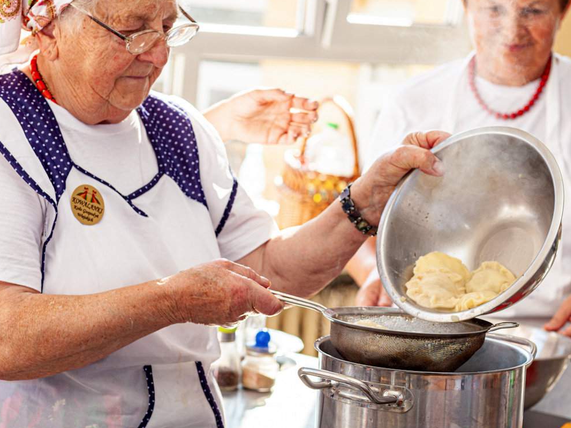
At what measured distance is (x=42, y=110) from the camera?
1.50 metres

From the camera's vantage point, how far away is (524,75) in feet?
7.57

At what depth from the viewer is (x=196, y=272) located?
1.30 meters

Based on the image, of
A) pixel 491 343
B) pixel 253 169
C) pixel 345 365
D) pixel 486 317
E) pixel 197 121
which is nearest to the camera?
pixel 345 365

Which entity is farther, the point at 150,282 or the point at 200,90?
the point at 200,90

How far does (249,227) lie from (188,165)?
0.62 ft

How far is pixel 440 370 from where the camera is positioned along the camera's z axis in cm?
129

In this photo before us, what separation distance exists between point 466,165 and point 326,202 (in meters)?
1.62

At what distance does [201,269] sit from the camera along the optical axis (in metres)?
1.30

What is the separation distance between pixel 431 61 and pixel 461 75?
152 centimetres

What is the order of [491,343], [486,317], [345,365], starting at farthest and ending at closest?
[486,317], [491,343], [345,365]

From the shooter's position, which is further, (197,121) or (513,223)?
(197,121)

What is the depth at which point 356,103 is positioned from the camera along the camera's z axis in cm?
411

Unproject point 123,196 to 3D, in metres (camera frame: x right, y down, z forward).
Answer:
(-0.28, -0.03, 1.53)

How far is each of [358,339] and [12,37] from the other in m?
0.80

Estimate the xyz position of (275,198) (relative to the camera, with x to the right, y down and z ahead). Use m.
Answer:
(-0.04, -0.07, 3.71)

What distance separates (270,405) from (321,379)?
2.12 ft

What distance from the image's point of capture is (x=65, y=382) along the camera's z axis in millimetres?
1463

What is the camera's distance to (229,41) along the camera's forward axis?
11.6ft

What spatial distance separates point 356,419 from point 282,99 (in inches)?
36.8

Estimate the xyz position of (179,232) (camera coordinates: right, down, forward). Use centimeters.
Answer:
(-19, 3, 159)

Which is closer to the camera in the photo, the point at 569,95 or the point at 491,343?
the point at 491,343

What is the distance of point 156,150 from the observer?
1.65 metres
